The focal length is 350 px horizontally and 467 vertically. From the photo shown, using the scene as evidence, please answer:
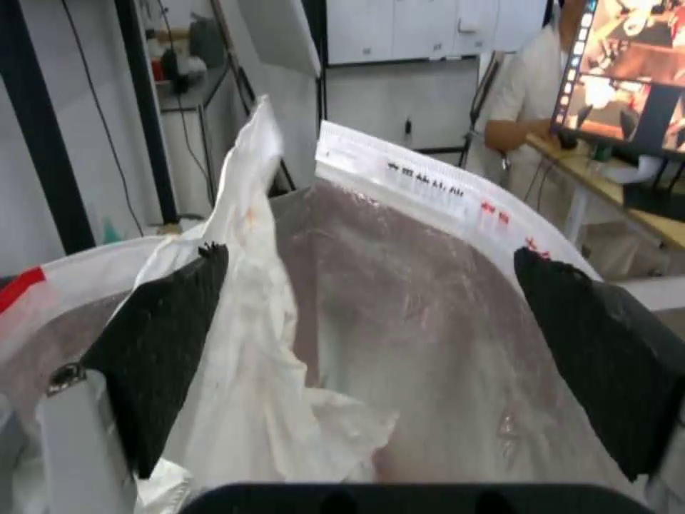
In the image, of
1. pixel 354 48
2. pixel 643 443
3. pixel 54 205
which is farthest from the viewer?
pixel 354 48

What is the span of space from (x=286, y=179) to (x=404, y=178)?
110.17 inches

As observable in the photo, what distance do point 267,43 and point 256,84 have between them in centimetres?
115.1

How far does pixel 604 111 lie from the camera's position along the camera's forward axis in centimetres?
95.7

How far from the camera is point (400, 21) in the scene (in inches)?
95.29

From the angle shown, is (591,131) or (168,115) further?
(168,115)

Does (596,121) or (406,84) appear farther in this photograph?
(406,84)

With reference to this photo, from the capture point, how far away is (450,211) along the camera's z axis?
204mm

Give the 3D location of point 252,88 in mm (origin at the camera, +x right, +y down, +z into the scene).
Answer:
(-711, -998, 2730)

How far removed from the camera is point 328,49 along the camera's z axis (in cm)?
240.8

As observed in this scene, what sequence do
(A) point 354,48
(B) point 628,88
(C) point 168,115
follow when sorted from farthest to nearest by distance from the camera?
(A) point 354,48 > (C) point 168,115 > (B) point 628,88

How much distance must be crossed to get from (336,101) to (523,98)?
5.029 ft

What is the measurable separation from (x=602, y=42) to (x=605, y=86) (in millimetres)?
87

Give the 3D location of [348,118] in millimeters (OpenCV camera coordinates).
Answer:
(44, -855, 2839)

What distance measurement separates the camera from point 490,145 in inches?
64.85

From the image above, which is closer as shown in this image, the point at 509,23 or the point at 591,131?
the point at 591,131

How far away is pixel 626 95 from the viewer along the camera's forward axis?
0.922 metres

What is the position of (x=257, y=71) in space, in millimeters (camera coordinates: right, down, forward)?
(-660, -1084, 2681)

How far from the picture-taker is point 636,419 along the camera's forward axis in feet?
0.251

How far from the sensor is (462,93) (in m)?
2.897

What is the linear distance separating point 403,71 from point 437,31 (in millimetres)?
353

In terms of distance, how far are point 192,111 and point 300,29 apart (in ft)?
2.038

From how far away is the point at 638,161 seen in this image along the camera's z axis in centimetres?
103.3
